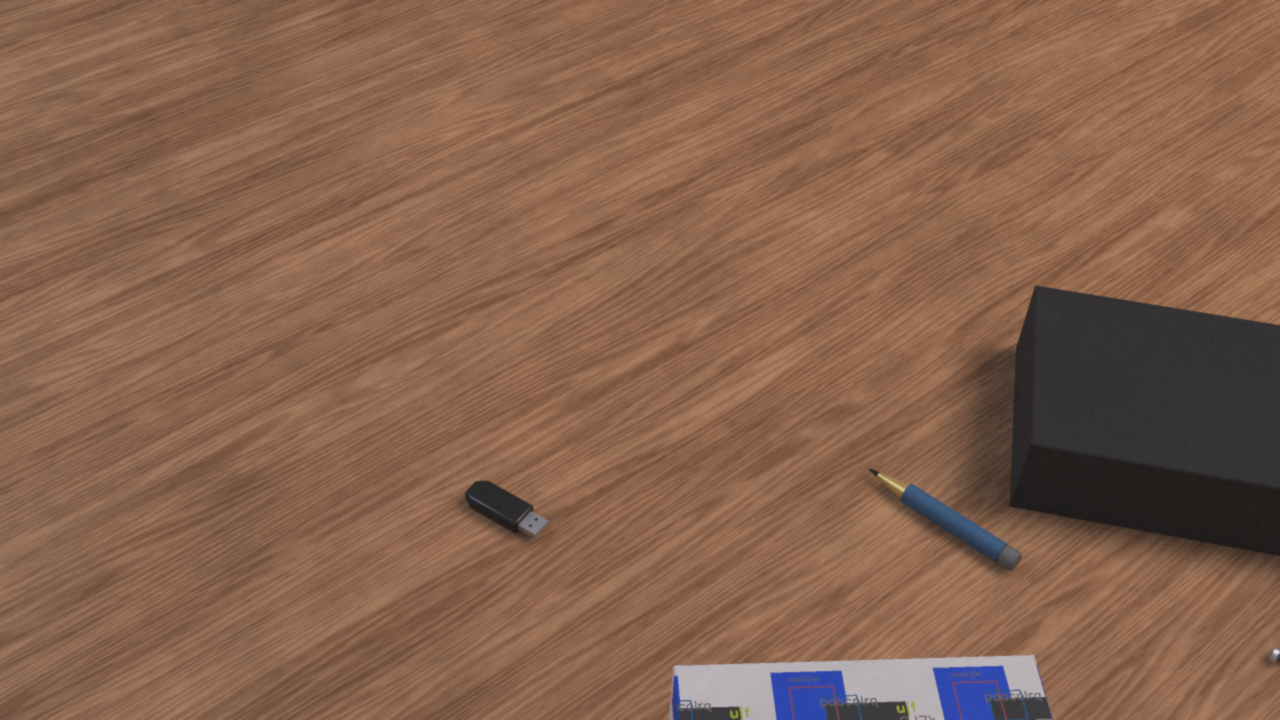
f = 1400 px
Q1. how far away is the plug at (x=504, y=508) from the camera in this shot
Measure in centimeters.
A1. 77.0 centimeters

Q2. Work out how far the marker at (x=952, y=522) is from the camera's viewpoint. Measure in centimeters.
A2. 77.2 centimeters

Q3. What is the distance between the camera and the surface at (x=936, y=417)? Measure in centimeters.
A3. 84.2 centimeters

Q4. Quick check: how far is the marker at (x=952, y=522) from the plug at (x=504, y=508)? Measure in centimeters.
A4. 24.7 centimeters

Q5. Judge whether the surface at (x=106, y=391) lies more than 200 centimeters away from the camera.
A5. no

